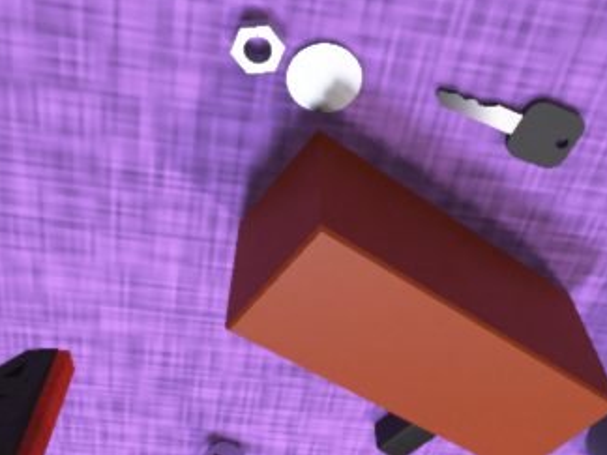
Input: What's the z-distance of the block at pixel (413, 311) from the camera?
Output: About 0.187 m
Input: the depth at the spot at pixel (465, 203)?
Output: About 0.227 m
Input: depth from camera for the plug at pixel (399, 437)
Output: About 0.278 m
